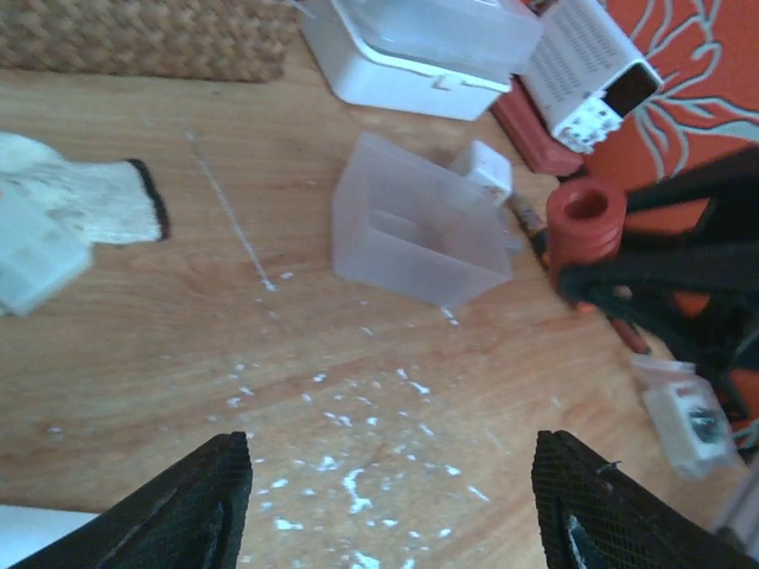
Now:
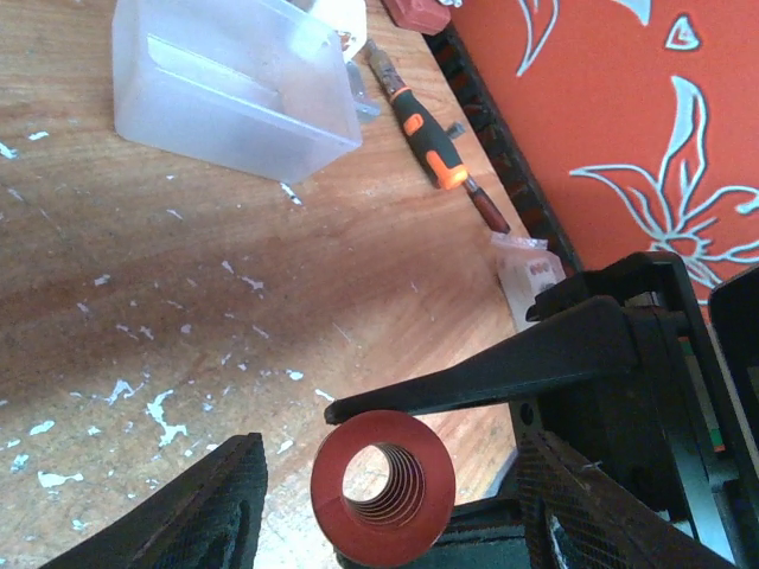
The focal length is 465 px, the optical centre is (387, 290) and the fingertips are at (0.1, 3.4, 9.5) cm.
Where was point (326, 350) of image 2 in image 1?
[479, 451]
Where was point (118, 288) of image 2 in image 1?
[329, 385]
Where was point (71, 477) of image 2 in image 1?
[295, 525]
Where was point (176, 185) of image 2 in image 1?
[368, 309]
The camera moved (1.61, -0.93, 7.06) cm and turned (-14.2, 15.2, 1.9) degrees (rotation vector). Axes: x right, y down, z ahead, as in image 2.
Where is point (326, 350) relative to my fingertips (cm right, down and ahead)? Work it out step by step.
Same point in image 1: (479, 451)
Lens distortion: small
Without the rotation = (479, 451) rotated by (14.2, -15.2, -1.9) degrees = (355, 327)
Shift in x = 355 - 326 = 29 px
Pixels from centre = 355 - 387 = -32 px
Depth = (focal length × move right - pixels from centre × move ahead) / shift = (465 × 1.61 - (-32) × 7.06) / 29 = (748.65 - (-225.92)) / 29 = 974.57 / 29 = 33.6 cm
Right of the camera = (x - centre x) × depth / focal length = (326 - 387) × 33.6 / 465 = -4.4 cm
Down from the camera = (y - centre y) × depth / focal length = (350 - 290) × 33.6 / 465 = 4.3 cm
From the fingertips = (right, down, depth) - fingertips = (-4.4, 4.3, 33.6) - (0.1, 3.4, 9.5) = (-4.5, 0.9, 24.1) cm
If I closed now, would that point be between the fingertips? no
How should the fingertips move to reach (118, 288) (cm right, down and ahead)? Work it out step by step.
Same point in image 1: (329, 385)
Lens distortion: small
Without the rotation = (329, 385) rotated by (14.2, -15.2, -1.9) degrees = (200, 274)
Shift in x = 200 - 118 = 82 px
Pixels from centre = 200 - 387 = -187 px
Depth = (focal length × move right - pixels from centre × move ahead) / shift = (465 × 1.61 - (-187) × 7.06) / 82 = (748.65 - (-1320.22)) / 82 = 2068.87 / 82 = 25.2 cm
Right of the camera ≈ -14.8 cm
Down from the camera ≈ -0.1 cm
From the fingertips = (right, down, depth) - fingertips = (-14.8, -0.1, 25.2) - (0.1, 3.4, 9.5) = (-14.9, -3.5, 15.7) cm
If I closed now, would that point be between the fingertips? no
